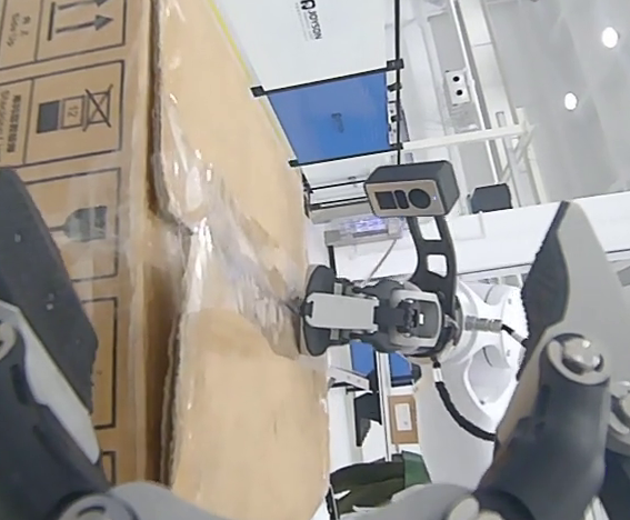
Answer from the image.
Quick one: depth of the point at (x=279, y=8) in metres? No need to be exact. -> approx. 2.9 m
Distance from the point at (x=279, y=8) to the point at (x=528, y=62) in metres? No need to be exact. -> approx. 4.8 m
Depth-wise, the point at (x=302, y=43) or the point at (x=508, y=233): which comes first? -> the point at (x=302, y=43)
